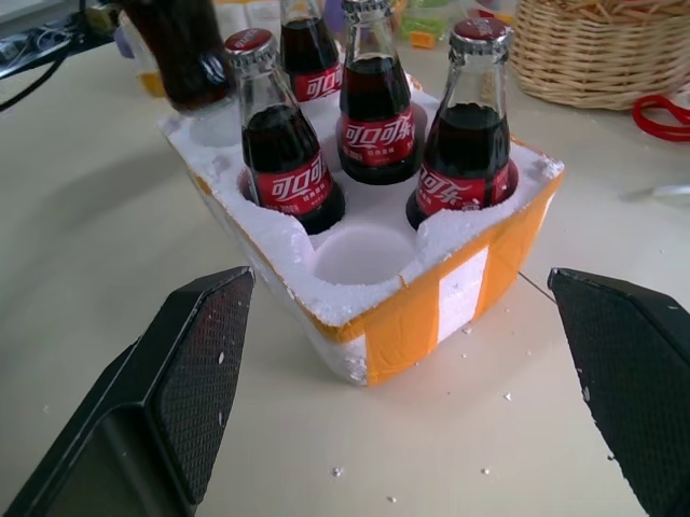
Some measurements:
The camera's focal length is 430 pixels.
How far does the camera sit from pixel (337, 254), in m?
0.253 m
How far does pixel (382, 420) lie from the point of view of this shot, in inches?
10.2 in
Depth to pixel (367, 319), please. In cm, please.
19.6 cm
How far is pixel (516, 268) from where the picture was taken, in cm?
28.3 cm
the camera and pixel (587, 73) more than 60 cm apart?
no
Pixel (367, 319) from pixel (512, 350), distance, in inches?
5.4 in
